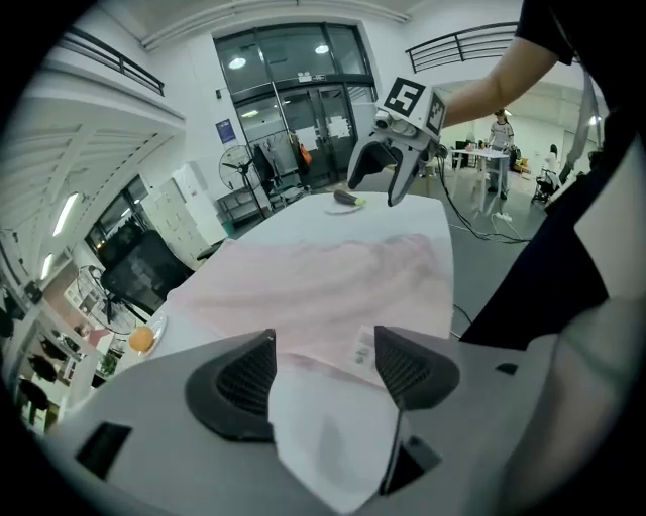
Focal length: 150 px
- Depth to point (333, 282), please.
- 0.28 m.
- Depth to point (350, 325), please.
- 0.21 m.
- Depth to point (338, 130), please.
- 3.09 m.
- Depth to point (332, 164), please.
- 3.49 m.
- Depth to point (360, 129), please.
- 3.23 m.
- Depth to point (458, 267), please.
- 1.03 m.
